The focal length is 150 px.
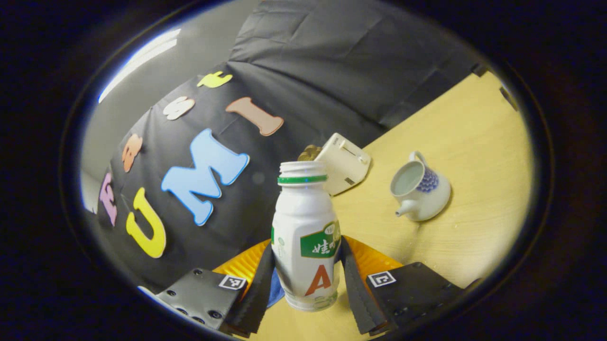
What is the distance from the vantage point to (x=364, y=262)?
0.278 ft

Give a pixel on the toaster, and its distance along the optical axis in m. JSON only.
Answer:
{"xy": [342, 162], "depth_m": 0.488}

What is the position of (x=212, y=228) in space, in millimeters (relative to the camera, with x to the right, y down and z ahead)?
(-369, 248, 484)

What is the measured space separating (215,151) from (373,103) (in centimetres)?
92.0

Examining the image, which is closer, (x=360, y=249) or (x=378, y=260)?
(x=378, y=260)

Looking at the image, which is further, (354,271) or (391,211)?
(391,211)

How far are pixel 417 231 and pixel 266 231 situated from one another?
1.762ft

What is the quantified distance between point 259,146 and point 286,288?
0.674m

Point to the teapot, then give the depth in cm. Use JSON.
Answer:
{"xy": [419, 185], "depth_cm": 14.7}

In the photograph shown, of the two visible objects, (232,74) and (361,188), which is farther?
(232,74)

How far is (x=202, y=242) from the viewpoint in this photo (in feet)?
1.467

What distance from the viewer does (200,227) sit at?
18.42 inches

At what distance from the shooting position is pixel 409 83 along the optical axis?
1.673 ft

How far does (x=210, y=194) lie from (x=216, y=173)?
0.337ft

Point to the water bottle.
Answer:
[306, 237]

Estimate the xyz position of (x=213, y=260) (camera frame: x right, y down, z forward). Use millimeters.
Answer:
(-376, 399, 436)

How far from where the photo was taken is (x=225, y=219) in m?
0.516

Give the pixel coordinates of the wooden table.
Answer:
[474, 156]

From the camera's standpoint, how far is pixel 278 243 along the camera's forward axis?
3.99 inches

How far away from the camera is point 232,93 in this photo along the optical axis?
787mm

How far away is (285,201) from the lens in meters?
0.104
